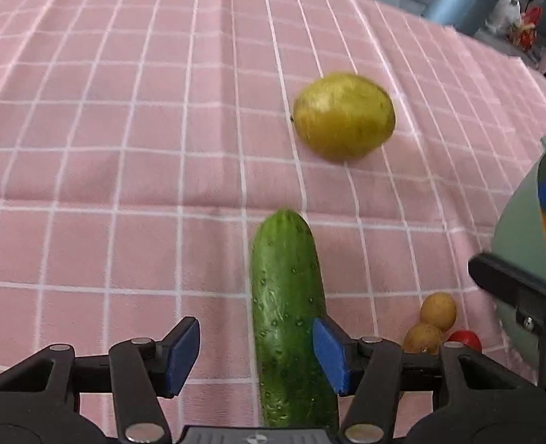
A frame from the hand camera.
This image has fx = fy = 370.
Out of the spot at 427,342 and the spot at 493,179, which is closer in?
the spot at 427,342
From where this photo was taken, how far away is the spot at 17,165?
207 millimeters
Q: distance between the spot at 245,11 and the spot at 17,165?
272 millimeters
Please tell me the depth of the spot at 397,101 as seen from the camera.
337 millimeters
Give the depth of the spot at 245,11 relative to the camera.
349 millimeters
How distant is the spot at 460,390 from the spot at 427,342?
145 millimeters
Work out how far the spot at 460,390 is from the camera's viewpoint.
70 millimeters
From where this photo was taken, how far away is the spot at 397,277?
244 millimeters
